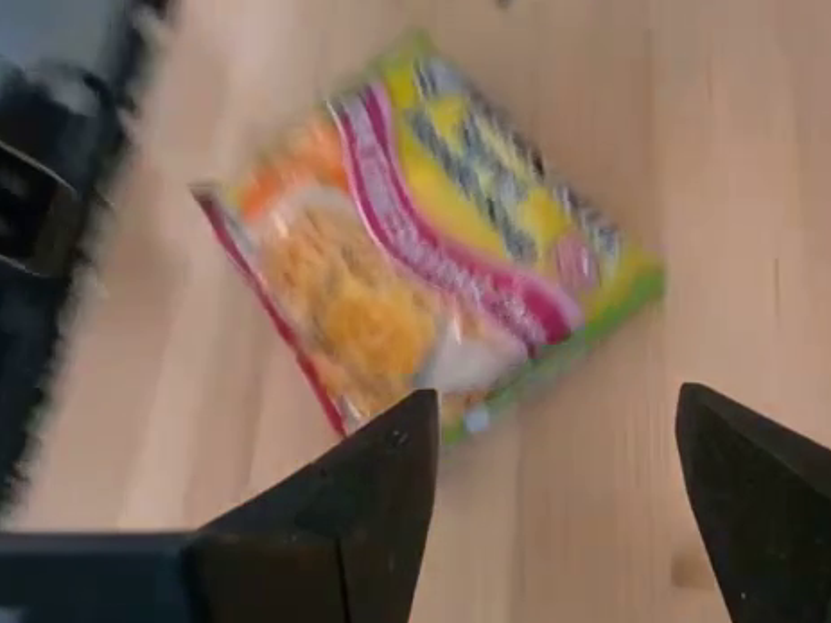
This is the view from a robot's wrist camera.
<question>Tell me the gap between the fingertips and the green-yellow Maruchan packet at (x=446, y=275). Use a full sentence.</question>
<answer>The gap between the jaw tips and the green-yellow Maruchan packet at (x=446, y=275) is about 82 millimeters.</answer>
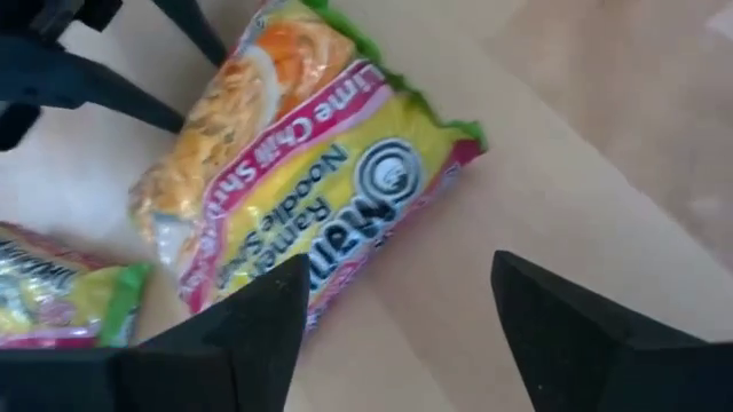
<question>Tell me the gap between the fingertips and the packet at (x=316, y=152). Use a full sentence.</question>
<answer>The gap between the jaw tips and the packet at (x=316, y=152) is about 48 millimeters.</answer>
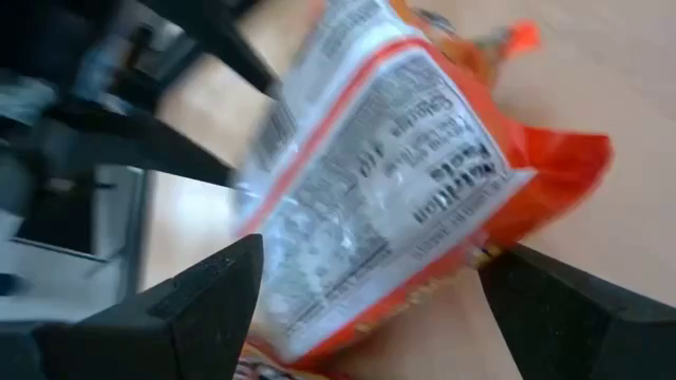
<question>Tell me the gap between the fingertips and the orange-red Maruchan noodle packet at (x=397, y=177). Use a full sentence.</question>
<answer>The gap between the jaw tips and the orange-red Maruchan noodle packet at (x=397, y=177) is about 30 millimeters.</answer>
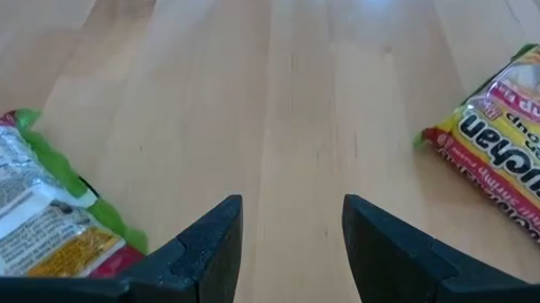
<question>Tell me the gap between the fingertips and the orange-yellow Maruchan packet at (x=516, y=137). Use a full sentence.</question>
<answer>The gap between the jaw tips and the orange-yellow Maruchan packet at (x=516, y=137) is about 142 millimeters.</answer>
